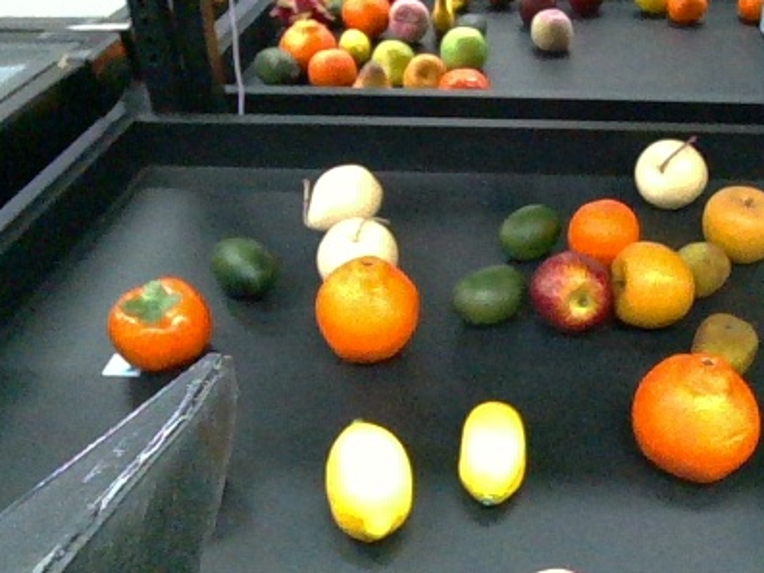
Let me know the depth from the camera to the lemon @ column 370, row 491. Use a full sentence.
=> The distance from the camera to the lemon @ column 370, row 491 is 21.6 in.
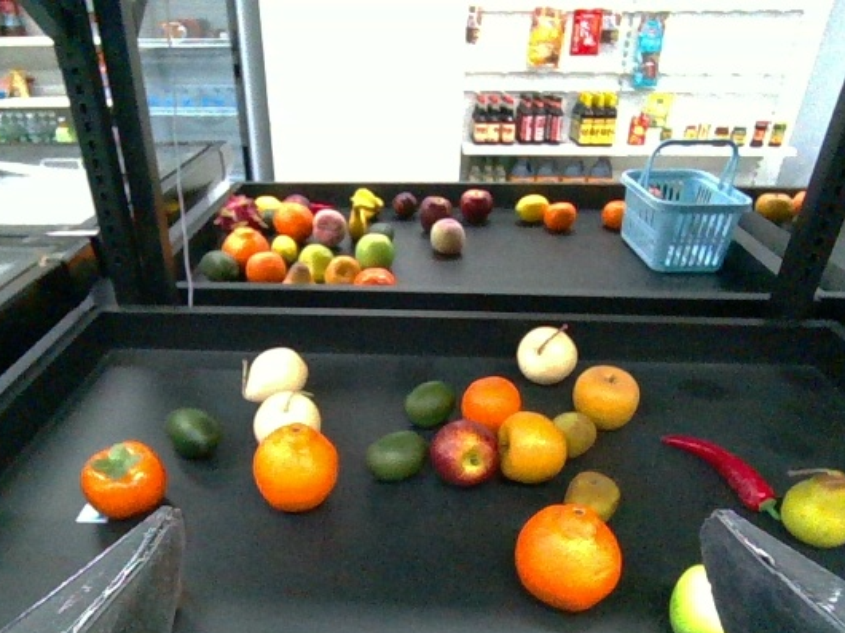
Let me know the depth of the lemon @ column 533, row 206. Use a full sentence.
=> The distance from the camera to the lemon @ column 533, row 206 is 67.3 in.
